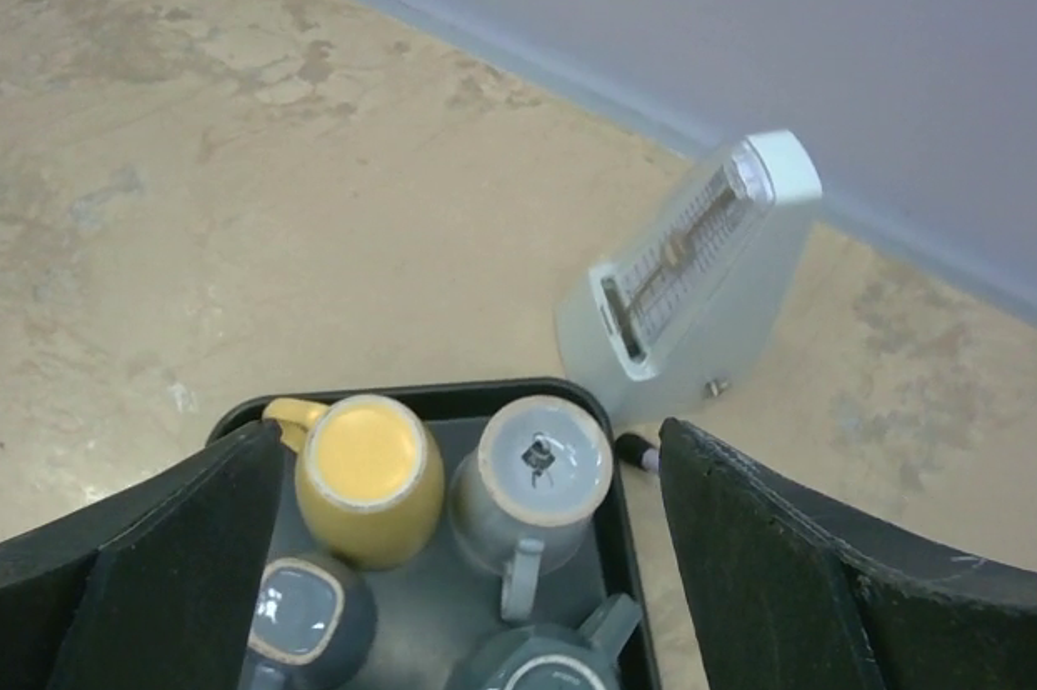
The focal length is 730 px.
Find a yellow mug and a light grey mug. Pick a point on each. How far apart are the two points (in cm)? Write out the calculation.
Yellow mug: pixel (370, 487), depth ≈ 33.1 cm
Light grey mug: pixel (532, 479), depth ≈ 35.2 cm
Gap across the image ≈ 7.6 cm
Depth gap = 35.2 − 33.1 = 2.1 cm
Straight-line distance = √(gap across the image² + depth gap²) = √(7.6² + 2.1²) = 7.9 cm
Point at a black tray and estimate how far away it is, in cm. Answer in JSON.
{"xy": [439, 597], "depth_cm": 41.2}
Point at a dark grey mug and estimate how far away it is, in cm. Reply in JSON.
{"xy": [317, 612], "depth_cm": 32.0}
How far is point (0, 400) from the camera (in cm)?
43.8
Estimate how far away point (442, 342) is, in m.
0.481
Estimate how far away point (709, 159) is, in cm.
33.9
